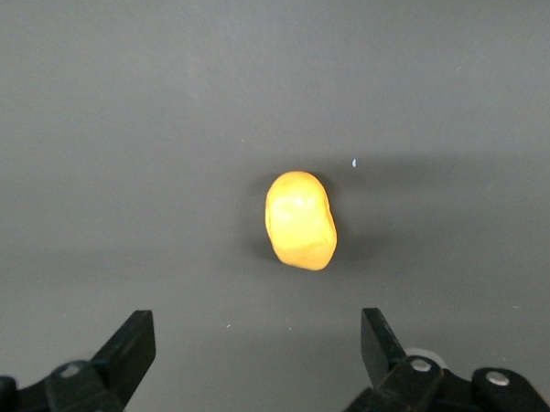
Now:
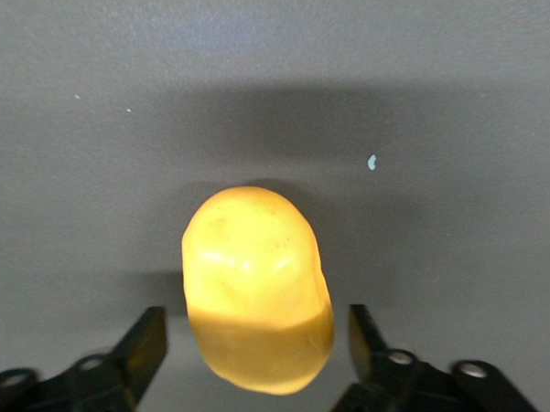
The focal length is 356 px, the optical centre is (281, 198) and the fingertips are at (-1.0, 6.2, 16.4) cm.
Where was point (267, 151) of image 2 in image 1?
[306, 151]
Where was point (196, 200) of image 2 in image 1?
[270, 182]
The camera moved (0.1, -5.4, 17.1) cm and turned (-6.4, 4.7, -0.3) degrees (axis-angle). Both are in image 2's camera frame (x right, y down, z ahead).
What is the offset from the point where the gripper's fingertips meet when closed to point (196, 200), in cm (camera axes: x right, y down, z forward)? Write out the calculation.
Same point in image 1: (270, 182)
Lens distortion: small
Corrected for the turn = (270, 182) rotated by (6.4, -4.7, 0.3) degrees = (240, 141)
Shift in y = 141 − 200 = -59 px
Pixels from centre = 141 − 198 = -57 px
Depth = (focal length × move down − pixels from centre × move ahead) / shift = (356 × (-5.4) − (-57) × 17.1) / (-59) = (-1922.4 − (-974.7)) / (-59) = -947.7 / (-59) = 16.1 cm
Right of the camera = (x − centre x) × depth / focal length = (196 − 281) × 16.1 / 356 = -3.8 cm
Down from the camera = (y − centre y) × depth / focal length = (200 − 198) × 16.1 / 356 = 0.1 cm
From the fingertips = (right, down, depth) − fingertips = (-3.8, 0.1, 16.1) − (-1.0, 6.2, 16.4) = (-2.8, -6.1, -0.3) cm
Between the fingers? no
